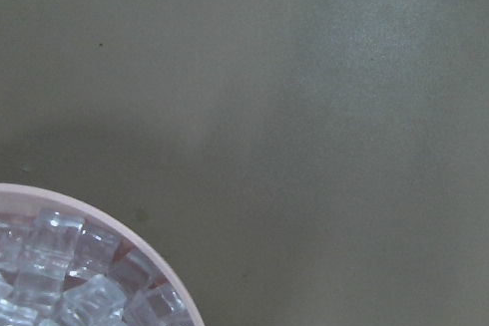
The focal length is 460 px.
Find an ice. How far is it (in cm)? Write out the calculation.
Position in the image: (95, 248)
Edge pixels: (76, 247), (110, 261)
Apparent span = √((110 − 76)² + (261 − 247)²) = 37 px
Actual span ≈ 1.9 cm
Depth = focal length × actual span ÷ apparent span = 460 × 1.9 ÷ 37 = 23.6 cm
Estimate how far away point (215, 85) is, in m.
0.30
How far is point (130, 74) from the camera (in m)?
0.30
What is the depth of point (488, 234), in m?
0.29
